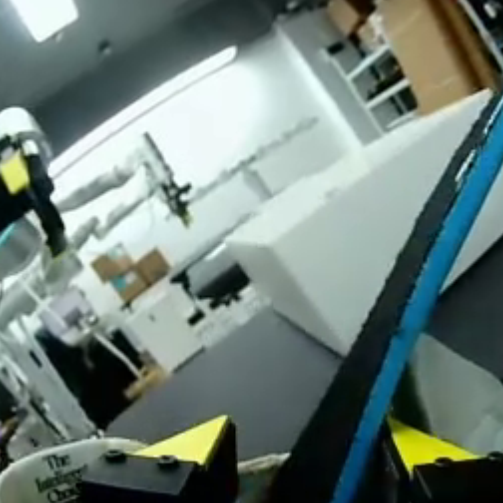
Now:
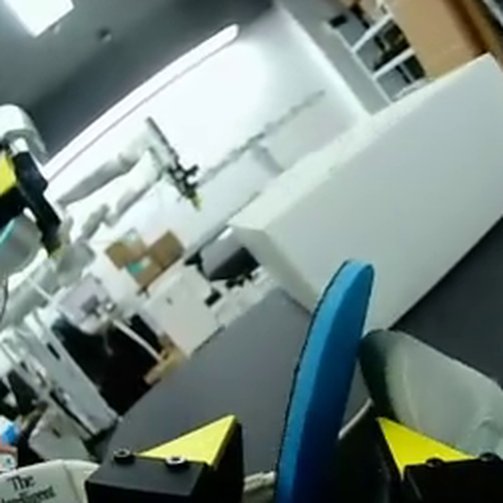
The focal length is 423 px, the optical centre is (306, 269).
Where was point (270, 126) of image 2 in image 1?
[262, 150]
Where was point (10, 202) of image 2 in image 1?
[16, 203]
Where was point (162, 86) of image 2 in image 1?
[159, 102]
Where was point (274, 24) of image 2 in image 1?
[272, 48]
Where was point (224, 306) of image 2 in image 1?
[207, 326]
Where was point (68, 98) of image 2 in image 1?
[65, 108]
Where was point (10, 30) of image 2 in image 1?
[14, 34]
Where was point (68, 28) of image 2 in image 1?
[70, 37]
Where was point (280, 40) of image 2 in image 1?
[277, 65]
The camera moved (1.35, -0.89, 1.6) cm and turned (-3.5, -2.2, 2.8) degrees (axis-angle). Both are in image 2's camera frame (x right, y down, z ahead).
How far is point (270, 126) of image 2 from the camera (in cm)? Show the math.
In image 1: (262, 150)
Lens distortion: too large to triangulate
Depth ≈ 405.8 cm
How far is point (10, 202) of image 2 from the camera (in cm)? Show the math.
In image 1: (16, 203)
Lens distortion: too large to triangulate
Depth ≈ 40.7 cm
